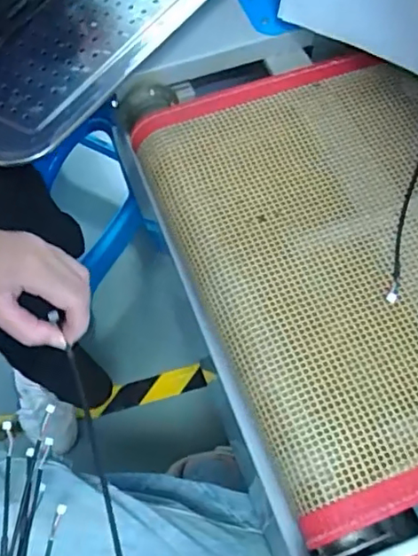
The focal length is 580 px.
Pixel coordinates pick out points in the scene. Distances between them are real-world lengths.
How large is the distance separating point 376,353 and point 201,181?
0.208 meters

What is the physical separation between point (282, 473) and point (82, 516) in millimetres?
181

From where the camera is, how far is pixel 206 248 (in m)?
0.496

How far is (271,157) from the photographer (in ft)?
1.748

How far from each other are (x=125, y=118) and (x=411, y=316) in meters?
0.341

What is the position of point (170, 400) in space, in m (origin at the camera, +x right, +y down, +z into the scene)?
(-0.067, 0.211, 1.003)

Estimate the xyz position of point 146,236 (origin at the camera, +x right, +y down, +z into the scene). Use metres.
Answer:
(-0.123, -0.082, 1.133)

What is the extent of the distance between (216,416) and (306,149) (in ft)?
1.810

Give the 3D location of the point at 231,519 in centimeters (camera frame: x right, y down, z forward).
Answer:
(2.1, 24.0, 58.2)

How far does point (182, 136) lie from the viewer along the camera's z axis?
53.9 cm

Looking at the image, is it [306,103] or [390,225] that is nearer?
[390,225]

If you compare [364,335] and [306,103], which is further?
[306,103]

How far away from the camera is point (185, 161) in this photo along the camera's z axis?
1.731 feet

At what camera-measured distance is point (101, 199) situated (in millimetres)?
1209

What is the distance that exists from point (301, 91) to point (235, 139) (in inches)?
3.51

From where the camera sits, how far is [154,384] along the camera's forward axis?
102.2 centimetres

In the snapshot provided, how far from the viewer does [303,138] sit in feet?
1.768

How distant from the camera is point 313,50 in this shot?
1.994 ft

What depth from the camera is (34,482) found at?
0.473 m

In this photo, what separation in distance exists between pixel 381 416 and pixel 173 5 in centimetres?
43.4
